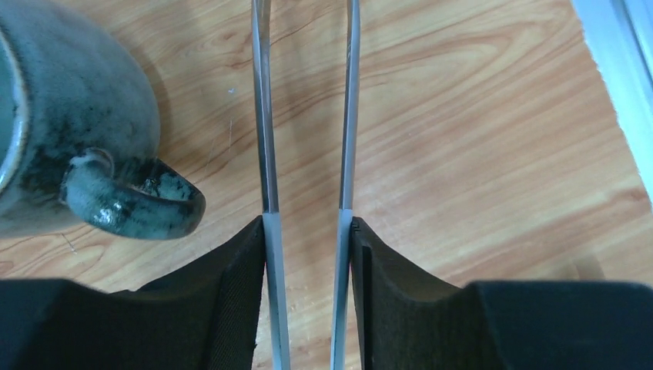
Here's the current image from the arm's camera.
> In order to align with the grey-green mug at x=69, y=116, should the arm translate left or right?
Aligning the TCP with the grey-green mug at x=69, y=116 requires a shift to the left.
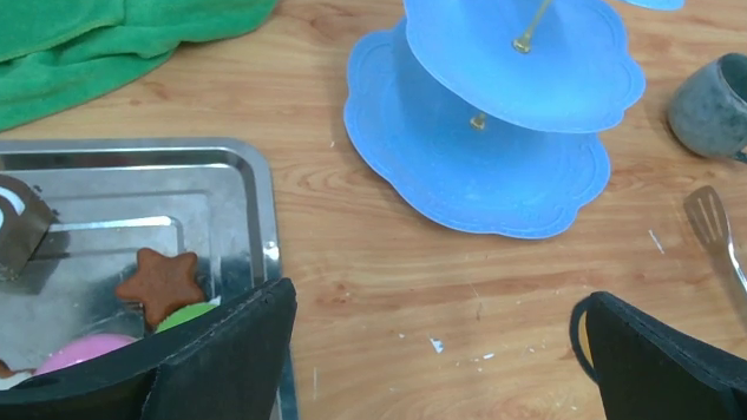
> In order to align with the steel tray at x=249, y=195, should the arm translate left or right?
Aligning the TCP with the steel tray at x=249, y=195 requires a shift to the left.
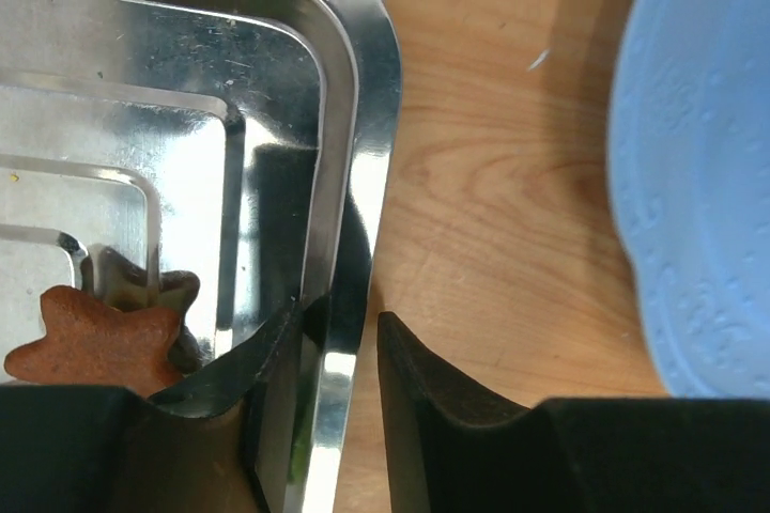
> In order to align with the brown star at x=94, y=342, should the arm translate left or right?
Aligning the TCP with the brown star at x=94, y=342 requires a shift to the left.
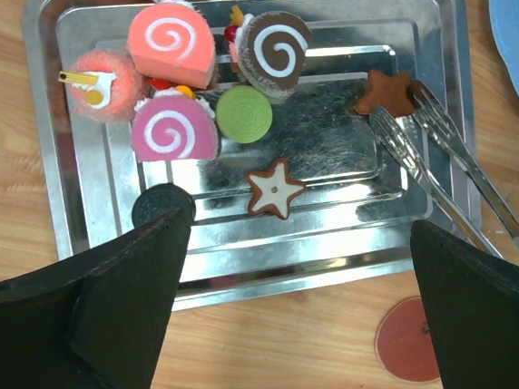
> In order to align with the steel tray at x=44, y=136, should the arm translate left or right?
Aligning the TCP with the steel tray at x=44, y=136 requires a shift to the left.
